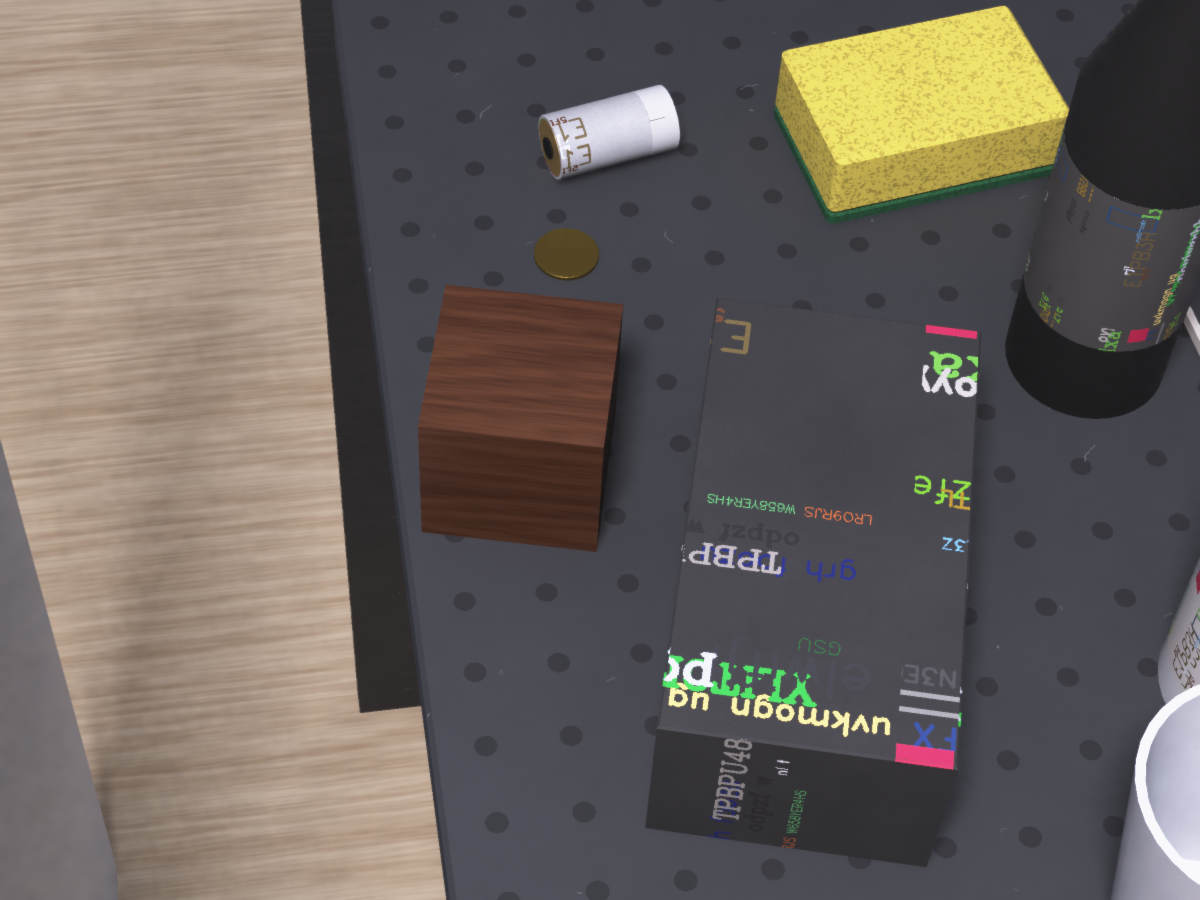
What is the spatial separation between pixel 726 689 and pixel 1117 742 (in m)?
0.15

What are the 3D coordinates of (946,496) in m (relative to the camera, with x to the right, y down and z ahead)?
(0.113, 0.015, 0.787)

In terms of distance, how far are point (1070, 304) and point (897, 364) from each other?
75 millimetres

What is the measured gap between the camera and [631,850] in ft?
2.56

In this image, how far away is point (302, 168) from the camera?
1996 millimetres

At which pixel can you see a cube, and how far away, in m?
(519, 417), 0.805 m

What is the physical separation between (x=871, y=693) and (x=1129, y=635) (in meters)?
0.14

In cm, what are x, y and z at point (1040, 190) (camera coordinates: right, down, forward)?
(17.5, -10.3, 95.9)

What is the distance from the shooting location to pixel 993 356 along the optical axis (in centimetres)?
90.8

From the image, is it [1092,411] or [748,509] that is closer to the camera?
[748,509]

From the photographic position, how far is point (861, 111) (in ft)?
3.05

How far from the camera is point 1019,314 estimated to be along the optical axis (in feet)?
2.91

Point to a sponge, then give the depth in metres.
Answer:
(918, 113), 0.931 metres

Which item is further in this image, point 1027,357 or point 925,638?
point 1027,357

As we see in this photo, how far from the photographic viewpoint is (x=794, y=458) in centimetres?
79.4

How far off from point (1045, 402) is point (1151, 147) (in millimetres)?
140

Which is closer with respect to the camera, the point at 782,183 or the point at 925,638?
the point at 925,638

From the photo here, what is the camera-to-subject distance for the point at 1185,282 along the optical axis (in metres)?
0.84

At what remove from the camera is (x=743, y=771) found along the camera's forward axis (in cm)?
74.7
